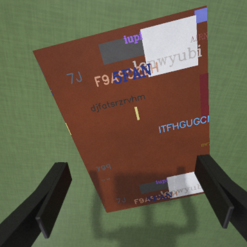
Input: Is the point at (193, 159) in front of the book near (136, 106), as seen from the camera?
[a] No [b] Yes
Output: a
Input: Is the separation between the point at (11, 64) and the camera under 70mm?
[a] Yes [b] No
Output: b
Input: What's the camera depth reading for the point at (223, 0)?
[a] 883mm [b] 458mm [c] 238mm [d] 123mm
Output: d
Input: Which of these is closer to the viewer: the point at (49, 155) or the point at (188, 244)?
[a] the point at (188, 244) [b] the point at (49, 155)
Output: b
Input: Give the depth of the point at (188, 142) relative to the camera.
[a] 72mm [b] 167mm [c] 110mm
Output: b
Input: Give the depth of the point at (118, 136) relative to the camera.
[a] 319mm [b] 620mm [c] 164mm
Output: c
